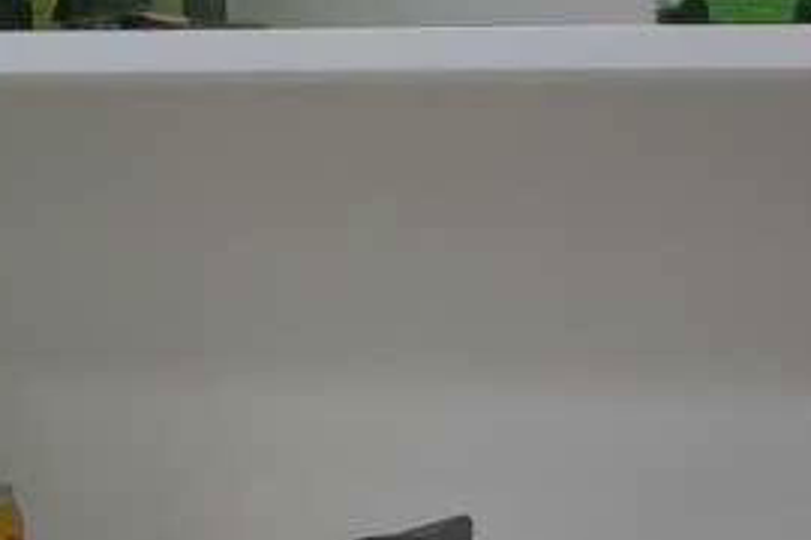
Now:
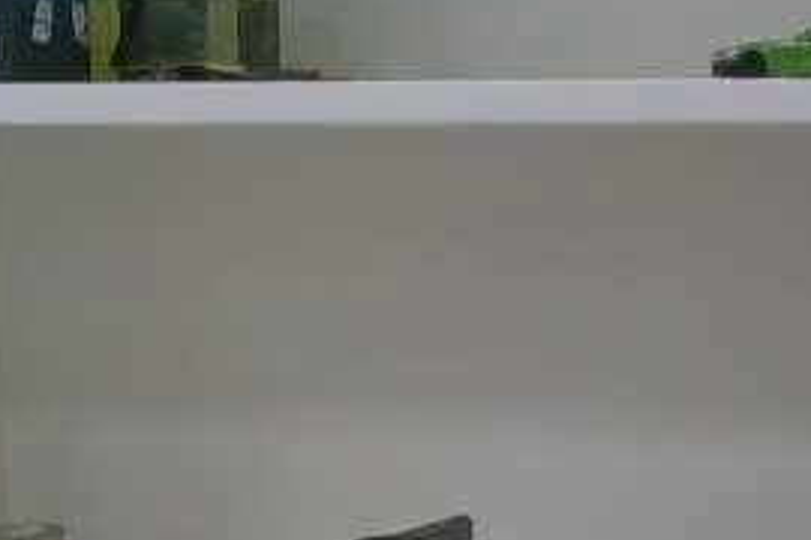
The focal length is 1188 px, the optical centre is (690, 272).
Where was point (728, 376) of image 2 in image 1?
[681, 332]
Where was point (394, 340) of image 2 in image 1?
[347, 298]
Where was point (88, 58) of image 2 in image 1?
[29, 10]
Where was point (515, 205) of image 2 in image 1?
[467, 162]
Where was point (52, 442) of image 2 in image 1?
[2, 404]
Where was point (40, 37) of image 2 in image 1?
out of view
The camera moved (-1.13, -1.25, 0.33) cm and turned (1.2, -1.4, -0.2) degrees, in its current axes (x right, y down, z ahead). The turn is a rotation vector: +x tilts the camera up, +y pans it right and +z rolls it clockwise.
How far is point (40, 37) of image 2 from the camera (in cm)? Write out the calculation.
Match in image 1: out of view, so can't triangulate
Depth by eye ≈ 59.7 cm
